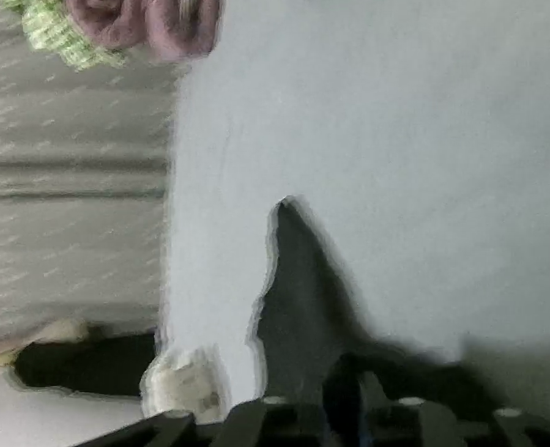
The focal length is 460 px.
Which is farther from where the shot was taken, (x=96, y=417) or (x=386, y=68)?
(x=96, y=417)

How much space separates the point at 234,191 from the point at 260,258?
0.450ft

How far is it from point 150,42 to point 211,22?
6.39 inches

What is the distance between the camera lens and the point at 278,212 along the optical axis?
1.172 feet

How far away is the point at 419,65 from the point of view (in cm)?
19.4

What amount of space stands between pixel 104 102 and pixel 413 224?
2329mm

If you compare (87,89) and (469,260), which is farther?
(87,89)

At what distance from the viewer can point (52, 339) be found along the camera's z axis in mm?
2506

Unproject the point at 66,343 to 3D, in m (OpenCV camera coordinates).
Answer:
(-1.278, 0.684, 2.490)

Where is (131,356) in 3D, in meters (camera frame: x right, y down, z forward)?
(-0.898, 0.790, 2.616)

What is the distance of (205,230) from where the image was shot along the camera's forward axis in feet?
2.431

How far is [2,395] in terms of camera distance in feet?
7.850

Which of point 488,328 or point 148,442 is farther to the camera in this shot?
point 488,328

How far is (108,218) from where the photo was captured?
2.434 metres

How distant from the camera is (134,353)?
2632 millimetres

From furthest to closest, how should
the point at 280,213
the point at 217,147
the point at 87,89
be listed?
the point at 87,89, the point at 217,147, the point at 280,213

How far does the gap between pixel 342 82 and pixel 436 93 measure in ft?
0.323

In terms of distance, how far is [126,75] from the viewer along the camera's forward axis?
7.238 feet

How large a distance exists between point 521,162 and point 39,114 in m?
2.465

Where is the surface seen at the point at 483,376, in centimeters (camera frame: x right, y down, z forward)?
(7.5, 5.5, 14.7)

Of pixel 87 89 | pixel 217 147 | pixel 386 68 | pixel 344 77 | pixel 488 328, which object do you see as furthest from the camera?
pixel 87 89

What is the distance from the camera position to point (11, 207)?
2.242 m

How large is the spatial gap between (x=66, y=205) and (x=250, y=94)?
216.4 cm
